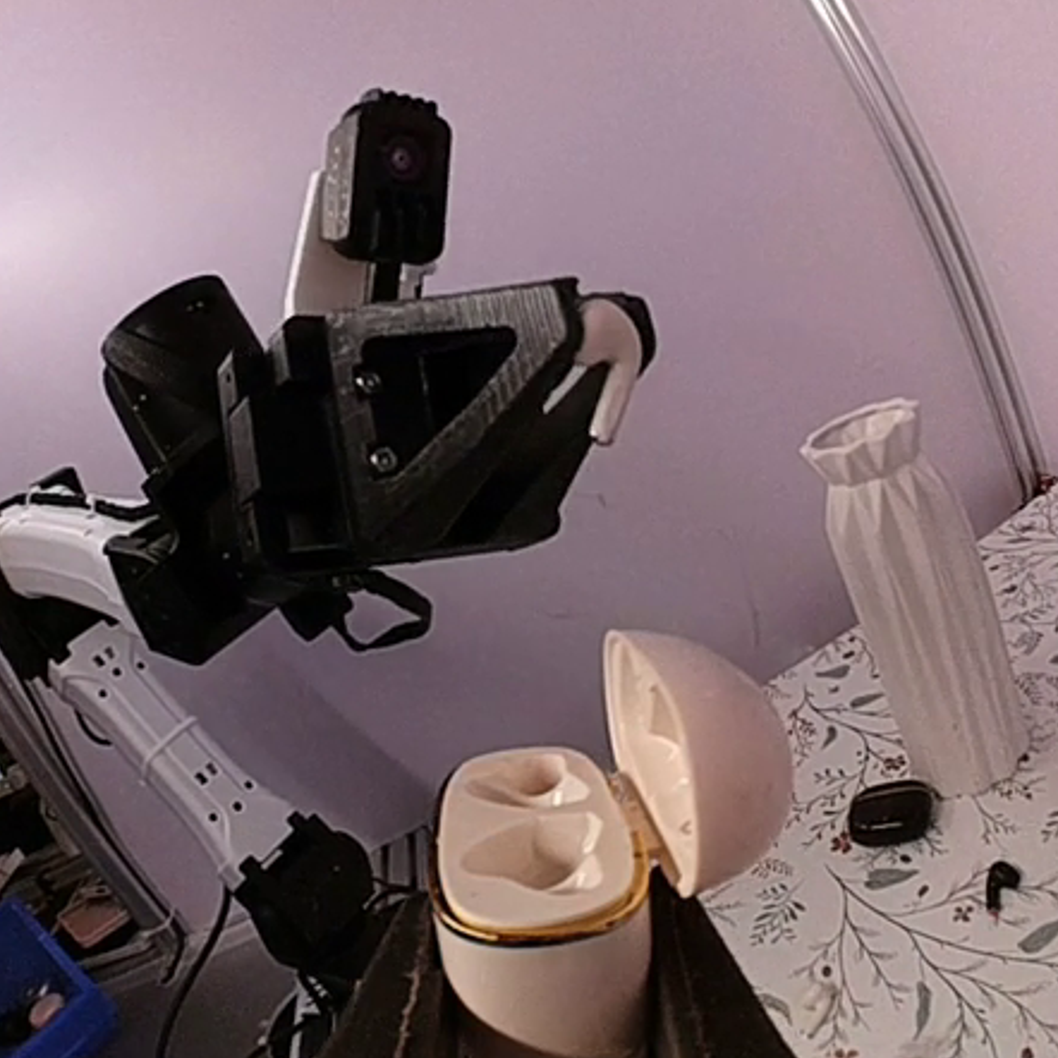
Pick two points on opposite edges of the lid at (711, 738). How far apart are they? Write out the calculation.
Physical size ~ 1.8 cm
Endpoints: (625, 776), (774, 711)
Apparent size = sqrt((774 - 625)**2 + (776 - 711)**2) = 163 px
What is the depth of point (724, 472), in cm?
74.3
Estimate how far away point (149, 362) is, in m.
0.27
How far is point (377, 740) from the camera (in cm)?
72.0
